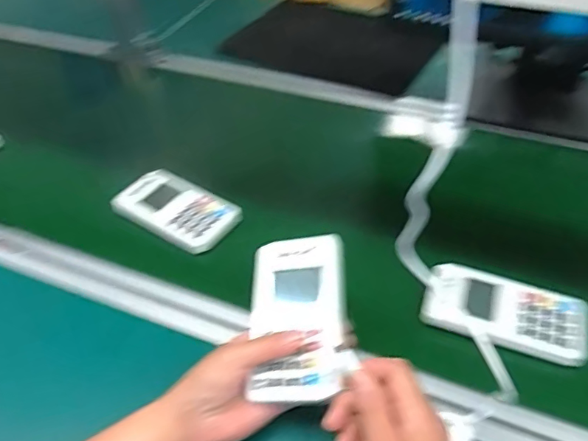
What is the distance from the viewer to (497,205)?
0.853 meters

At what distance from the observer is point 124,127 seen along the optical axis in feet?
3.380

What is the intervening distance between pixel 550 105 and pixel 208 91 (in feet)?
1.882

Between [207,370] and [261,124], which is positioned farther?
[261,124]

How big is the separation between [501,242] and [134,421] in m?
0.673

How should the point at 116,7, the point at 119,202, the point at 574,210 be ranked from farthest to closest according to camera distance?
the point at 116,7 → the point at 574,210 → the point at 119,202

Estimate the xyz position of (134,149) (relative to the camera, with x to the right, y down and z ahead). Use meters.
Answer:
(-0.322, -0.144, 1.048)

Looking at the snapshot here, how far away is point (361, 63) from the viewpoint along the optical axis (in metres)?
0.987

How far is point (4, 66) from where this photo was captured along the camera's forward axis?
1053mm

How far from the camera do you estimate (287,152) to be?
925mm

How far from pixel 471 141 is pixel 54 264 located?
63.3 cm

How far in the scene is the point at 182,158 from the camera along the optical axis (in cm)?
102.5

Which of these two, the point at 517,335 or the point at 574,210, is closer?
the point at 517,335

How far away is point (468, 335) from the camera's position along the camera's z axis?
0.494m

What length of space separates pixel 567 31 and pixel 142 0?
1.053 meters

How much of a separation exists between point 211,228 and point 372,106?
0.364 meters

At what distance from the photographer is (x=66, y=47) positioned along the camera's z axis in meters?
0.996

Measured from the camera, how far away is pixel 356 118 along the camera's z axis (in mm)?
834

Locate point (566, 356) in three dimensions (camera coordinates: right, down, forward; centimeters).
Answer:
(24.5, 12.2, 46.7)

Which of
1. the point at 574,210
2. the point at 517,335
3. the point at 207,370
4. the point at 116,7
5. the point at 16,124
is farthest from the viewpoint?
the point at 116,7

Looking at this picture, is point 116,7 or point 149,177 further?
point 116,7

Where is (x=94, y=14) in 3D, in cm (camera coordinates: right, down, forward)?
(-53.8, -55.7, 140.0)

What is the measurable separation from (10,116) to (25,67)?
0.403 ft
